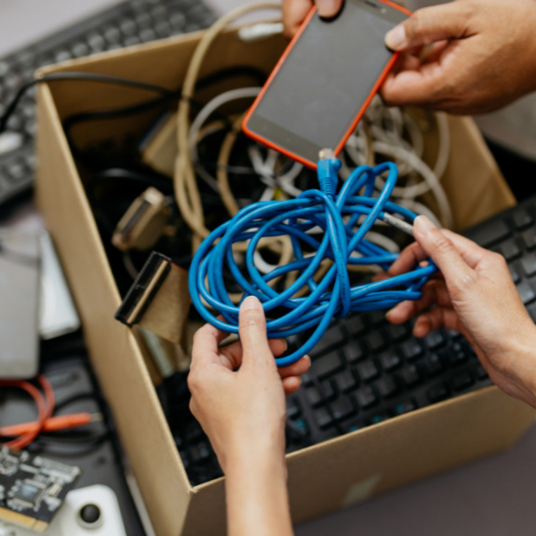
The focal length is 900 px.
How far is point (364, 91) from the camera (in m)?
0.636
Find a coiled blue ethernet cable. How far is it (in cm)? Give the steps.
Position in the image: (304, 266)
Opposite edges: (193, 301), (415, 215)
Apparent size = √((415 - 193)² + (301 - 215)²) = 238 px
True size ≈ 15.2 cm
Depth = focal length × true size / apparent size = 900 × 15.2 / 238 = 57.5 cm
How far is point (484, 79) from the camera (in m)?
0.646
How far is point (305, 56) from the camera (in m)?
0.639
